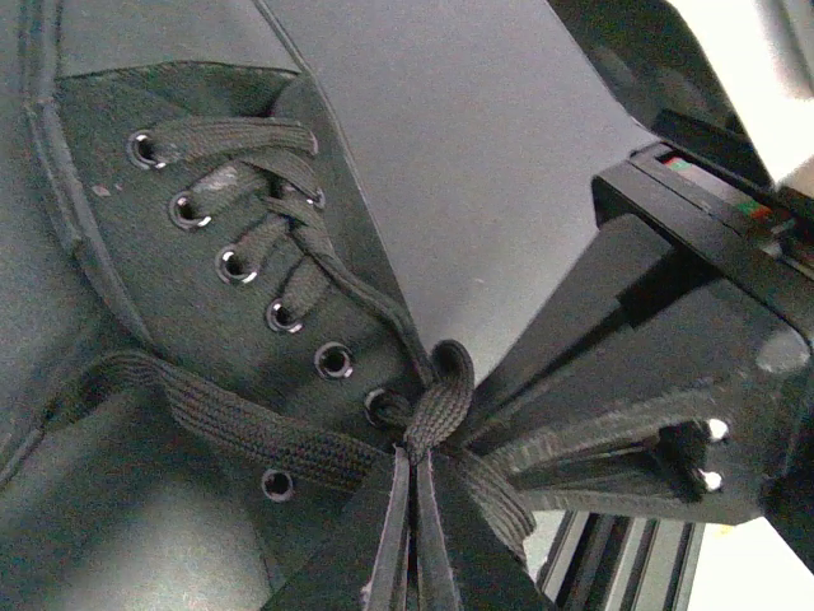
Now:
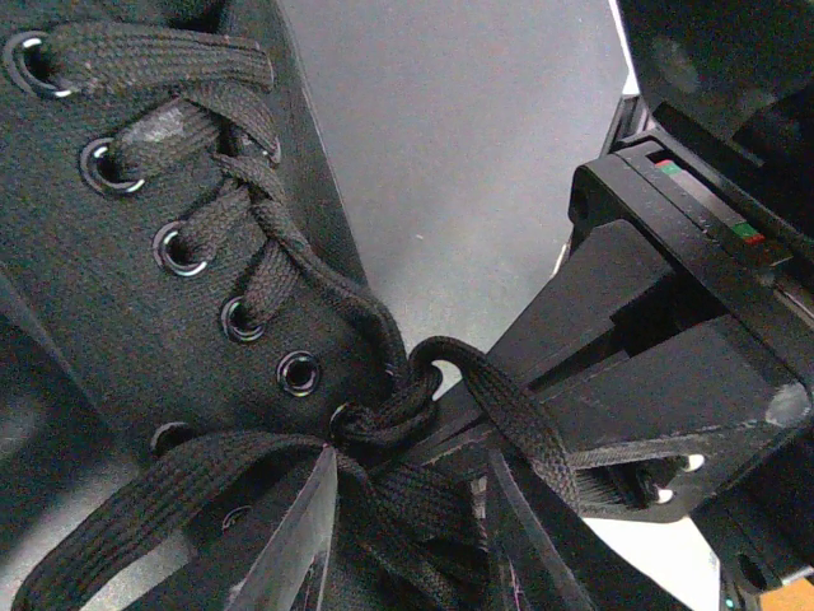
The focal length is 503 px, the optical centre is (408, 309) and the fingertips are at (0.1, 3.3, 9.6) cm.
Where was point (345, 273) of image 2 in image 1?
[376, 287]
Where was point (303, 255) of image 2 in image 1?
[331, 265]
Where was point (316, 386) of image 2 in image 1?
[349, 372]
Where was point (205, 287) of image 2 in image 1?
[253, 291]
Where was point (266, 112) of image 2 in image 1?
[308, 169]
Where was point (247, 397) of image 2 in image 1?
[288, 377]
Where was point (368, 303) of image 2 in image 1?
[385, 307]
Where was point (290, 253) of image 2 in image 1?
[322, 265]
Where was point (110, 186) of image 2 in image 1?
[187, 222]
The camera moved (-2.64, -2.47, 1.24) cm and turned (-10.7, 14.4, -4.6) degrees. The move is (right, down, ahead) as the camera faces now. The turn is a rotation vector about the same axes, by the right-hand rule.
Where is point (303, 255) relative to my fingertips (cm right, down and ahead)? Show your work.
In image 1: (331, 265)
Lens distortion: small
Corrected for the turn = (331, 265) rotated by (10.7, -14.4, 4.6) degrees = (196, 148)
Parallax in x = 196 - 303 = -107 px
Pixels from centre = 196 - 408 = -212 px
Depth = (focal length * move right - pixels from centre * move ahead) / parallax = (503 * (-2.64) - (-212) * 1.24) / (-107) = (-1327.92 - (-262.88)) / (-107) = -1065.04 / (-107) = 10.0 cm
Right of the camera = (x - centre x) * depth / focal length = (303 - 408) * 10.0 / 503 = -2.1 cm
Down from the camera = (y - centre y) * depth / focal length = (255 - 309) * 10.0 / 503 = -1.1 cm
From the fingertips = (right, down, depth) - fingertips = (-2.1, -1.1, 10.0) - (0.1, 3.3, 9.6) = (-2.2, -4.4, 0.4) cm
Between the fingers? no
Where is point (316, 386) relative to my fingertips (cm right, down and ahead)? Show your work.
In image 1: (349, 372)
Lens distortion: small
Corrected for the turn = (349, 372) rotated by (10.7, -14.4, 4.6) degrees = (213, 268)
Parallax in y = 268 - 386 = -118 px
Pixels from centre = 268 - 309 = -41 px
Depth = (focal length * move down - pixels from centre * move ahead) / parallax = (503 * (-2.47) - (-41) * 1.24) / (-118) = (-1242.41 - (-50.84)) / (-118) = -1191.57 / (-118) = 10.1 cm
Right of the camera = (x - centre x) * depth / focal length = (316 - 408) * 10.1 / 503 = -1.8 cm
Down from the camera = (y - centre y) * depth / focal length = (386 - 309) * 10.1 / 503 = 1.5 cm
From the fingertips = (right, down, depth) - fingertips = (-1.8, 1.5, 10.1) - (0.1, 3.3, 9.6) = (-1.9, -1.8, 0.5) cm
Between the fingers? maybe
